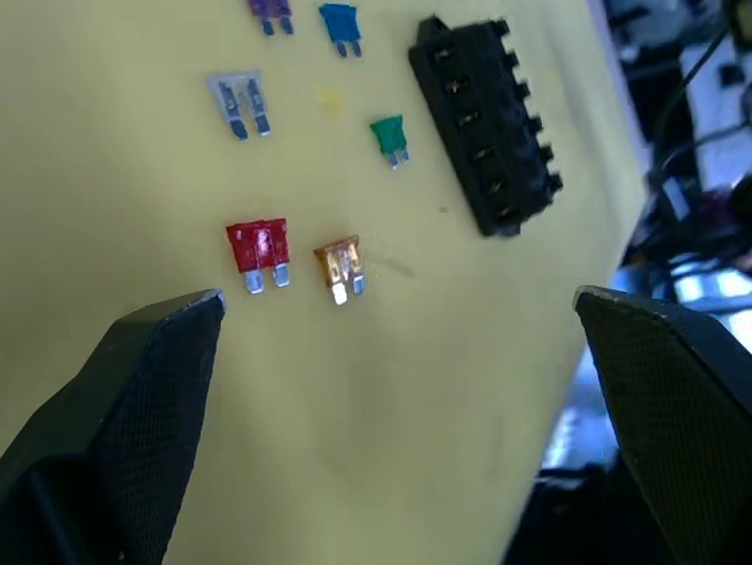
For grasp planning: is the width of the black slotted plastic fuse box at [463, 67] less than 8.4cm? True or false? true
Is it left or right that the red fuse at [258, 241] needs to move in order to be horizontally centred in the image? right
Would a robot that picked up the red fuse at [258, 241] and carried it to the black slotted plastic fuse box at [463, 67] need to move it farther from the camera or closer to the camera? farther
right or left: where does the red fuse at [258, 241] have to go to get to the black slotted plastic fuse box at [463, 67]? right
